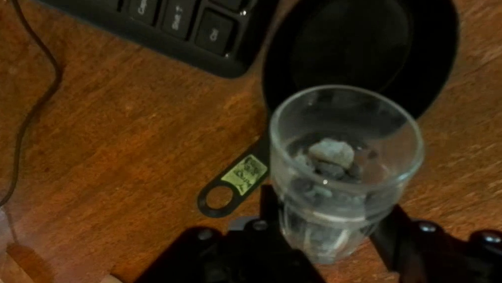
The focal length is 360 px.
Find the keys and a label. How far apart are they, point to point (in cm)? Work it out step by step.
Keys: pixel (214, 31), depth ≈ 19.2 cm
Label: pixel (244, 174), depth ≈ 21.1 cm
Offset in the image plane ≈ 7.7 cm
Depth offset = 21.1 - 19.2 = 1.9 cm
Total distance = √(offset in the image plane² + depth offset²) = √(7.7² + 1.9²) = 7.9 cm
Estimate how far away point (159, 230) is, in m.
0.294
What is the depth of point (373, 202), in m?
0.126
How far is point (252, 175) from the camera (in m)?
0.210
